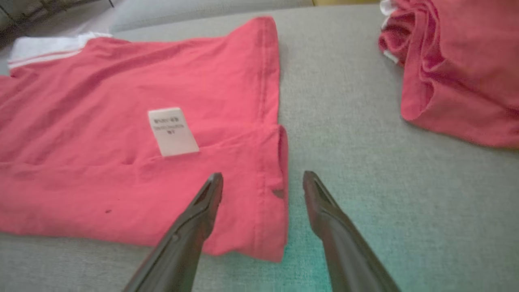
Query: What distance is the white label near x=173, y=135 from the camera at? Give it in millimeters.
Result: Around 131 mm.
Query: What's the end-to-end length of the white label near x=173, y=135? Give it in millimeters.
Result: Around 34 mm.
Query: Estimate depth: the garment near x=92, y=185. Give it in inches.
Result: Around 5.7 in.
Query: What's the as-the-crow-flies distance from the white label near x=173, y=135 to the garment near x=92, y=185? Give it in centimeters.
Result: Around 7.7 cm.
